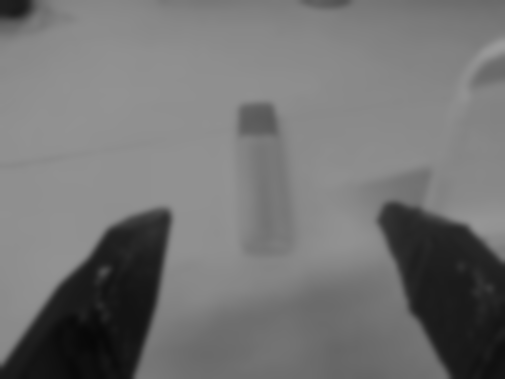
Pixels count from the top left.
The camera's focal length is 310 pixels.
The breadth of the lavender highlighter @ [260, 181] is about 1.1 in.
